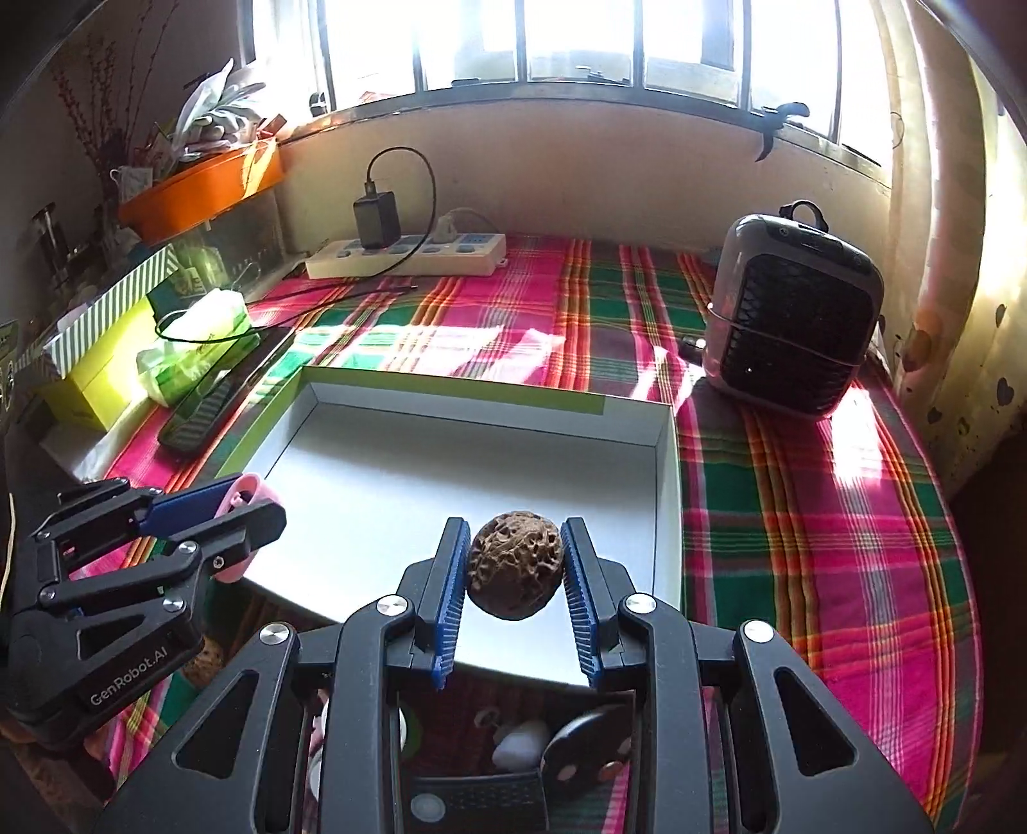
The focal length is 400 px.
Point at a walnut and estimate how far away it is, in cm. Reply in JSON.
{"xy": [515, 566], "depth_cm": 9.9}
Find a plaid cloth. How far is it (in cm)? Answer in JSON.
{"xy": [821, 531], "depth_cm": 17.8}
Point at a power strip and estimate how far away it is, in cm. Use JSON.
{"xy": [472, 253], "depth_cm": 39.2}
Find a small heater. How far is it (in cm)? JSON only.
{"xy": [793, 308], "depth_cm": 18.5}
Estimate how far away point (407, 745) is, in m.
0.123
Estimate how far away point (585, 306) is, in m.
0.350
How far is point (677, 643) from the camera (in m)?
0.065
